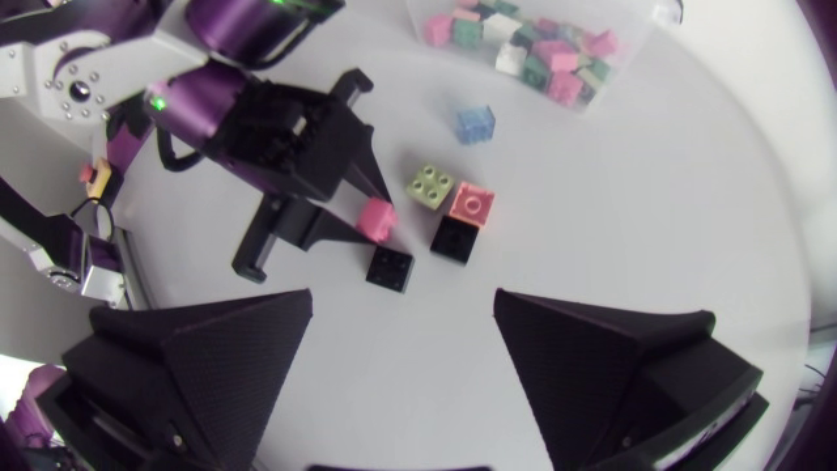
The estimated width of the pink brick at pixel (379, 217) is 0.027 meters.
